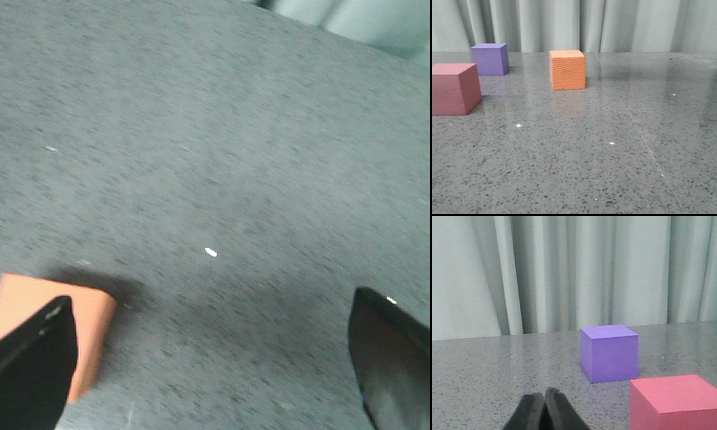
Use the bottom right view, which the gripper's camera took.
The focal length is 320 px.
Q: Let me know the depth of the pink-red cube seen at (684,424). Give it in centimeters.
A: Roughly 22.8 cm from the viewpoint.
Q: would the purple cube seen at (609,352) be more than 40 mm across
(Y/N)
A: Y
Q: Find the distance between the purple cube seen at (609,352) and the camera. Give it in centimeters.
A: Somewhere near 40.8 cm.
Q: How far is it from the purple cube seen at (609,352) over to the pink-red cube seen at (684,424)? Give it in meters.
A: Best guess: 0.186 m.
